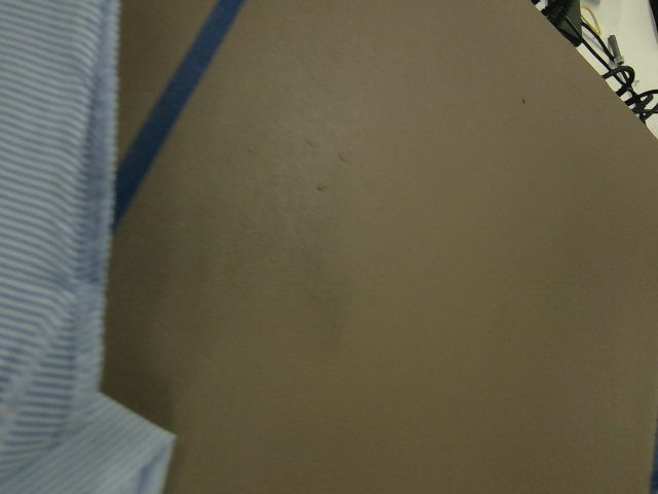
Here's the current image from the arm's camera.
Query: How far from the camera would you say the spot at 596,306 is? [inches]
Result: About 12.9 in.
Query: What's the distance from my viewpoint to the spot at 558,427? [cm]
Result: 28.8 cm.
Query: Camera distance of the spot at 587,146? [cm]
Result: About 34.9 cm.
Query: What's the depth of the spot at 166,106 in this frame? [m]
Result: Approximately 0.188 m.
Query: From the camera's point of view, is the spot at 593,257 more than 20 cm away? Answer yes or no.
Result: yes
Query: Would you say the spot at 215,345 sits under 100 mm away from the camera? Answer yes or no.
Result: no
